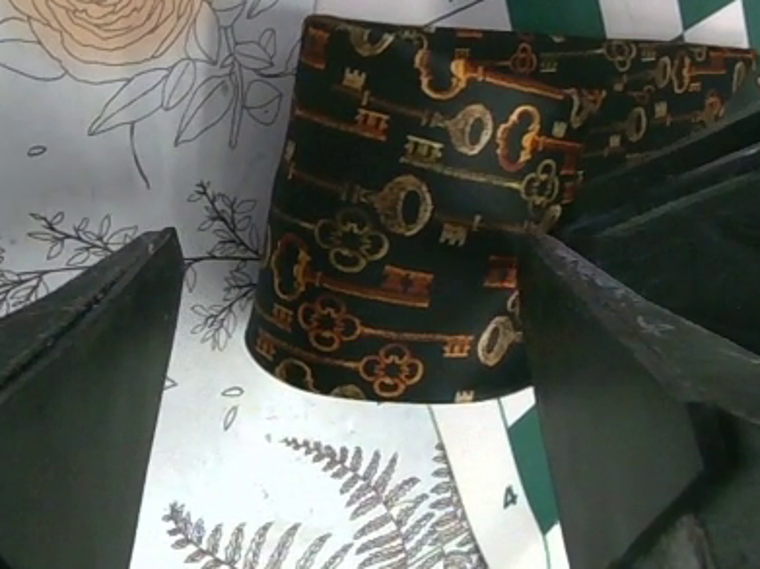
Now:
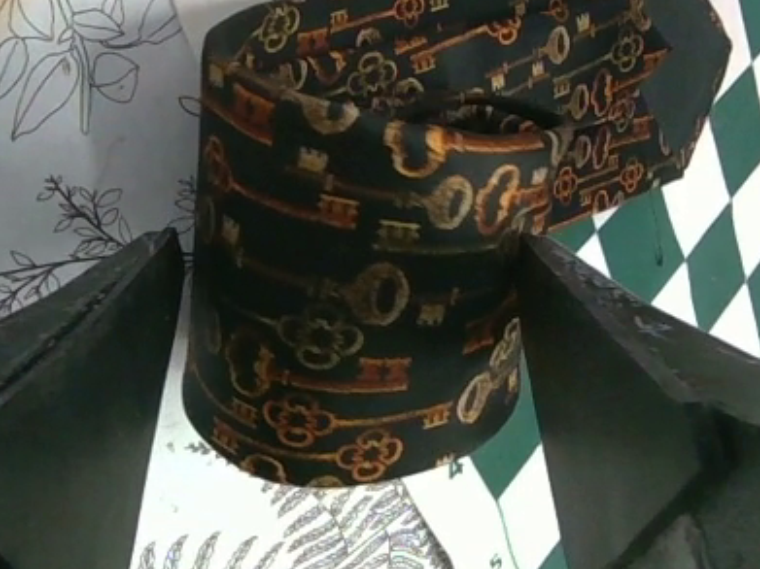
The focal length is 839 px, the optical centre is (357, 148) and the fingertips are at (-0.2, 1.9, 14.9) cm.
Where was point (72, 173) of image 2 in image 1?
[218, 181]
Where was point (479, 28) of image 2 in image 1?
[569, 89]
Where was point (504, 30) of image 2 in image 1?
[590, 97]
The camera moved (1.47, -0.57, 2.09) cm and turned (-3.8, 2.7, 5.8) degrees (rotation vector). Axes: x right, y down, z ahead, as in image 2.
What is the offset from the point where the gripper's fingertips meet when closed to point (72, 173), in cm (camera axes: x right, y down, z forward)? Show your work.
Match in image 1: (218, 181)
Lens distortion: small
Corrected for the turn = (218, 181) rotated by (3.8, -2.7, -5.8) degrees = (179, 141)
Shift in x = 179 − 72 = 107 px
Pixels from centre = 179 − 357 = -178 px
Depth = (focal length × move right − pixels from centre × move ahead) / shift = (839 × 1.47 − (-178) × 2.09) / 107 = (1233.33 − (-372.02)) / 107 = 1605.35 / 107 = 15.0 cm
Right of the camera = (x − centre x) × depth / focal length = (72 − 357) × 15.0 / 839 = -5.1 cm
Down from the camera = (y − centre y) × depth / focal length = (173 − 148) × 15.0 / 839 = 0.4 cm
Offset = (right, down, depth) − fingertips = (-5.1, 0.4, 15.0) − (-0.2, 1.9, 14.9) = (-4.9, -1.5, 0.1) cm
Between the fingers? maybe
